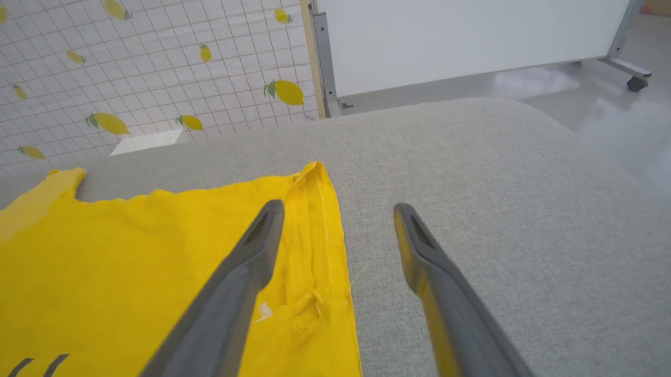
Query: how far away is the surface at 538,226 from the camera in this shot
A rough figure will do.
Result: About 245 mm.
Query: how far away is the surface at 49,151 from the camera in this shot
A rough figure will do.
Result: About 894 mm.
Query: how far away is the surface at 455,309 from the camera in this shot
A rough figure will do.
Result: About 64 mm.
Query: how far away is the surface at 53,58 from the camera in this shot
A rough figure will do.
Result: About 702 mm.
